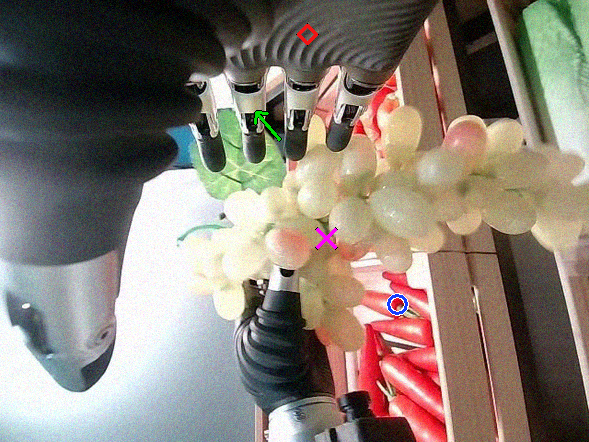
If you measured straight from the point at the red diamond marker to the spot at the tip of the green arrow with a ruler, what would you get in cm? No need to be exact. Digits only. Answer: 8
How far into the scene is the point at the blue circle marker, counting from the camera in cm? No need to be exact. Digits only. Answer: 50
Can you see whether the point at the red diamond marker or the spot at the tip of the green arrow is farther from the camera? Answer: spot at the tip of the green arrow
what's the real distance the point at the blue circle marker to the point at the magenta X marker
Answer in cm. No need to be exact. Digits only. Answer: 37
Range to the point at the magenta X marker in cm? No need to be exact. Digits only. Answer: 20
